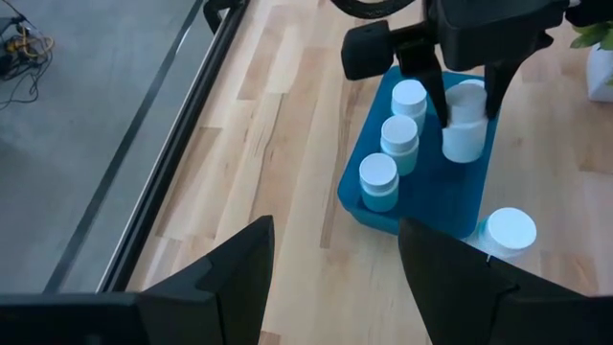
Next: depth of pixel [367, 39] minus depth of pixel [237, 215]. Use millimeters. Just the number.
-162
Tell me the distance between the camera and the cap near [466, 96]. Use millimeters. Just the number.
274
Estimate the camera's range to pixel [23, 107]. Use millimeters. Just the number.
2201
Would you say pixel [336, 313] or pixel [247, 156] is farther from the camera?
pixel [247, 156]
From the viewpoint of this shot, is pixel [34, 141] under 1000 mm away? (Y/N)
N
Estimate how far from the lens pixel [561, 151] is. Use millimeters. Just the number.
341
